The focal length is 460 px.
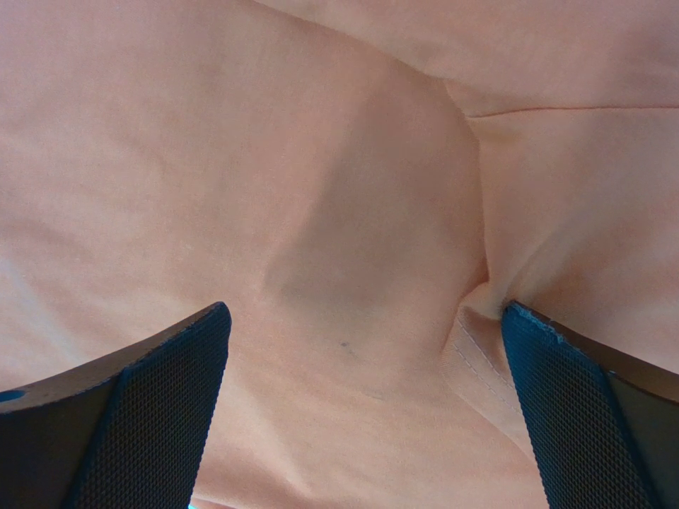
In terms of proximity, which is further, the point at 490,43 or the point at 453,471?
the point at 453,471

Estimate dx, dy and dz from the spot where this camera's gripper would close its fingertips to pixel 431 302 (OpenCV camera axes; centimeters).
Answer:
(2.2, 0.0, 0.6)

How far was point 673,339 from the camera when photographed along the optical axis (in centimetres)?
13.9

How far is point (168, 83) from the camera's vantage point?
0.147m

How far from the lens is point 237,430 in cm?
20.8

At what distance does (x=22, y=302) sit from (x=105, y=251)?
0.058 meters

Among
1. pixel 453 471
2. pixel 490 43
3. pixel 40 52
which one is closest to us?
pixel 490 43

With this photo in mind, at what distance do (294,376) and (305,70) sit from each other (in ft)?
0.379

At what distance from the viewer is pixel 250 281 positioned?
17.1cm

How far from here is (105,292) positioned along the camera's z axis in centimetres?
19.2

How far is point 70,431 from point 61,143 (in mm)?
128

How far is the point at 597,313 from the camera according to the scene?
14.2 centimetres

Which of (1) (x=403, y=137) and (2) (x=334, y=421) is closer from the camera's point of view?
(1) (x=403, y=137)

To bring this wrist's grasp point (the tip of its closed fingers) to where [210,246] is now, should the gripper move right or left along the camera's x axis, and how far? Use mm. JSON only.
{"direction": "left", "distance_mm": 56}

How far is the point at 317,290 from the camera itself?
16.5 centimetres

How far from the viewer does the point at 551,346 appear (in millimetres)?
107

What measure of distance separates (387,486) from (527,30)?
0.184m

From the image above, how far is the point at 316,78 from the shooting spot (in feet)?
0.441

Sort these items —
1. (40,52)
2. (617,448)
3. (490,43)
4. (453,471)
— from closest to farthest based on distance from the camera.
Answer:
1. (617,448)
2. (490,43)
3. (40,52)
4. (453,471)

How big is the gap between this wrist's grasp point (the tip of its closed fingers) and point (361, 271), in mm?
14

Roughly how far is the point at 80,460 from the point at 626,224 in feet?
0.469

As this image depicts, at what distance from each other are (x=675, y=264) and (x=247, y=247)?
13.8cm

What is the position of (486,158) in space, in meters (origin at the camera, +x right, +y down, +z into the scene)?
(0.043, -0.028, 0.131)

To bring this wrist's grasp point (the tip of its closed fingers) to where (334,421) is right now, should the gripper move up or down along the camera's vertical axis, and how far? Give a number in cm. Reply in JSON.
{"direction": "down", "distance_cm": 5.3}

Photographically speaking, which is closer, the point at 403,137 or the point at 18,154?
the point at 403,137

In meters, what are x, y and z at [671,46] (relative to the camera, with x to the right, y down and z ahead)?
(0.084, -0.053, 0.108)

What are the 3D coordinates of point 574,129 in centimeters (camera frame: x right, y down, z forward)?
(6.5, -3.5, 12.2)
